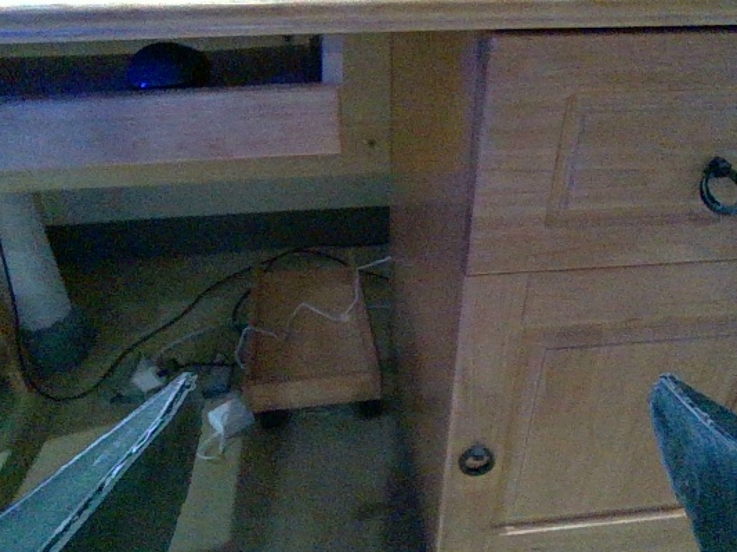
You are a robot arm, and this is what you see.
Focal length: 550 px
Distance, please: fingertips to the drawer near (599, 141). (Unit: cm)
37.3 cm
